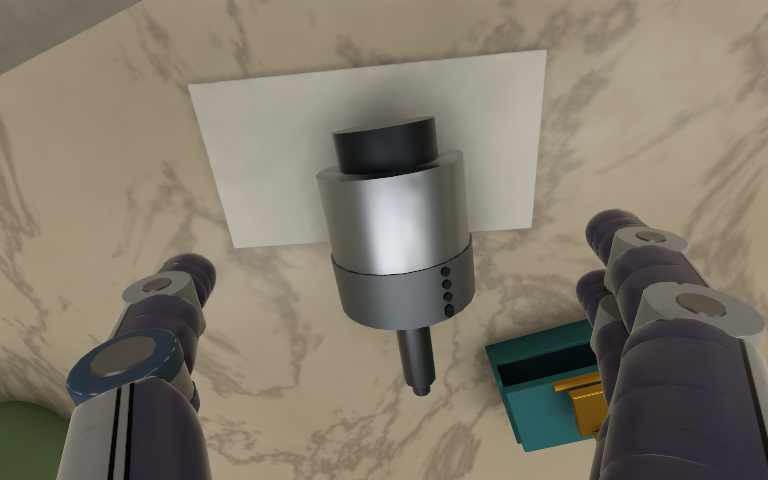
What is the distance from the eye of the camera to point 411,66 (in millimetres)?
259

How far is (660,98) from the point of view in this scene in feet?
0.878

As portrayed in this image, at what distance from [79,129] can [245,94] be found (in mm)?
147

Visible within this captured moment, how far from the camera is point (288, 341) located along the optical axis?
0.374 meters

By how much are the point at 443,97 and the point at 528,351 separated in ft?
0.812

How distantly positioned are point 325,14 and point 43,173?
279mm

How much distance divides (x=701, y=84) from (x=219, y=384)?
0.529 meters

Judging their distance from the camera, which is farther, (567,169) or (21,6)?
(21,6)

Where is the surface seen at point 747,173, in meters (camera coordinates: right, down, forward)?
(0.299, -0.055, 0.289)

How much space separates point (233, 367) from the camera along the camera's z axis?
0.391 meters

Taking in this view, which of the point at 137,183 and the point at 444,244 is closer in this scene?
the point at 444,244

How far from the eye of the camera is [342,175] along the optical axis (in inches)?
8.66

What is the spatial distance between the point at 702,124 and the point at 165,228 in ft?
1.507

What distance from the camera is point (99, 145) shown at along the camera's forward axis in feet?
0.965

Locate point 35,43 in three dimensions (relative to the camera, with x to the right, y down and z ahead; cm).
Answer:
(-104.5, -58.9, 105.4)

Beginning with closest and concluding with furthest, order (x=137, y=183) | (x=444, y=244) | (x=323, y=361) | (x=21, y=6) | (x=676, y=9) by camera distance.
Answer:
(x=444, y=244)
(x=676, y=9)
(x=137, y=183)
(x=323, y=361)
(x=21, y=6)

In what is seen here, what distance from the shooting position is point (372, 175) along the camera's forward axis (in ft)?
0.671

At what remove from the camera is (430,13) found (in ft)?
0.818

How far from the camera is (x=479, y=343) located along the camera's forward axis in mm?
368

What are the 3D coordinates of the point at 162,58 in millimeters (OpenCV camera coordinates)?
(-167, -137, 266)

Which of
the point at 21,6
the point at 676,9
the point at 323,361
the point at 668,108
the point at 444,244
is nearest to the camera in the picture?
the point at 444,244

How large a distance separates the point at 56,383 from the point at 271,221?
34.8 centimetres

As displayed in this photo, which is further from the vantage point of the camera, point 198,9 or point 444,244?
point 198,9
